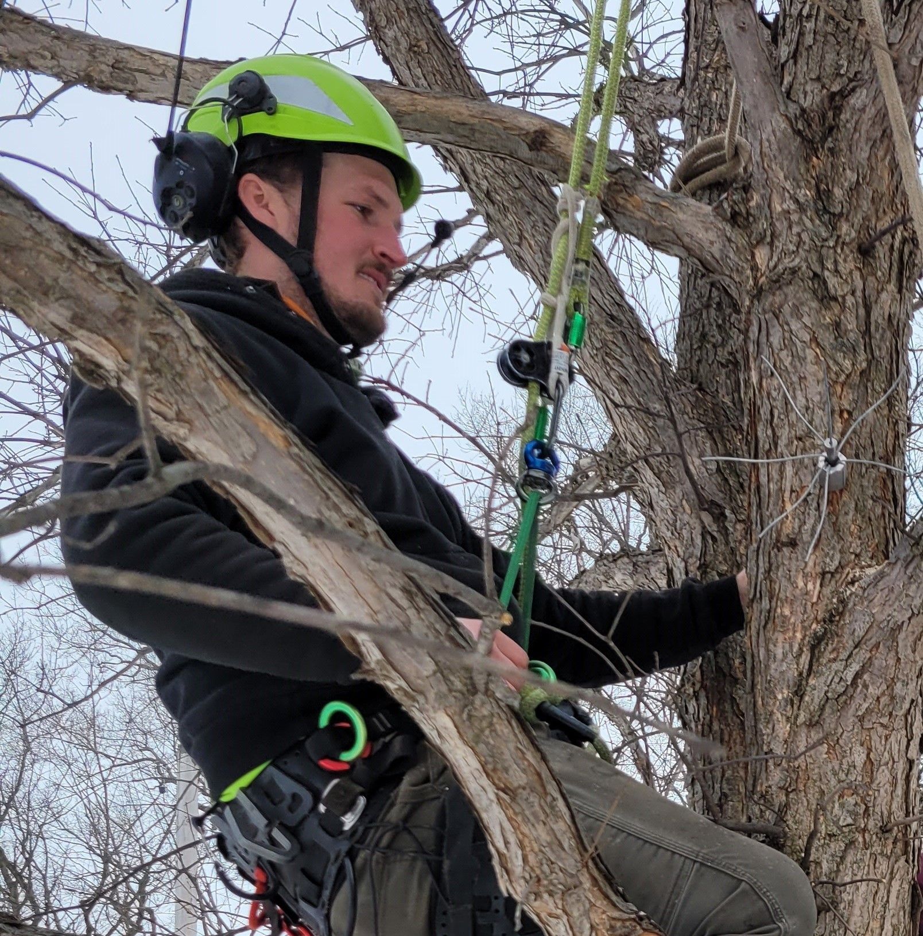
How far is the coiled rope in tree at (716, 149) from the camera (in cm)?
274.8
